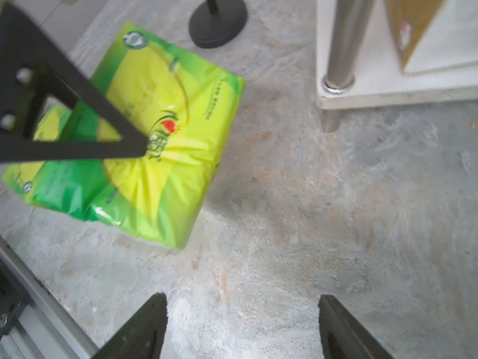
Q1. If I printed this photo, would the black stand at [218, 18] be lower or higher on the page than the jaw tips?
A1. Higher.

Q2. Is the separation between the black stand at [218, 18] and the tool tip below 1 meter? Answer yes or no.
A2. Yes.

